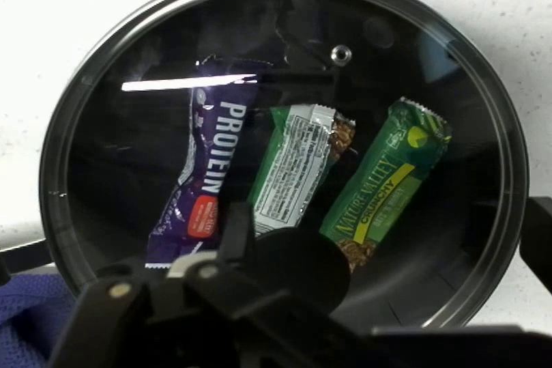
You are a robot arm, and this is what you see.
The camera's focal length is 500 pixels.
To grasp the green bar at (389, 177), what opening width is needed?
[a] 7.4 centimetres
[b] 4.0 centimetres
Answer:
[b] 4.0 centimetres
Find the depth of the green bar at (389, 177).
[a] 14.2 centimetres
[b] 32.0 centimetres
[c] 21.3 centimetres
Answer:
[b] 32.0 centimetres
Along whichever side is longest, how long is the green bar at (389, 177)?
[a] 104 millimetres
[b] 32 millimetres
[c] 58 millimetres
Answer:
[a] 104 millimetres
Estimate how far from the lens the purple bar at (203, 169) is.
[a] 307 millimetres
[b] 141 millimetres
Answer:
[a] 307 millimetres
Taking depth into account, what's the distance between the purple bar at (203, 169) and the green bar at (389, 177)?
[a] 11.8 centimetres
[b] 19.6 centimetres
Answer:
[a] 11.8 centimetres
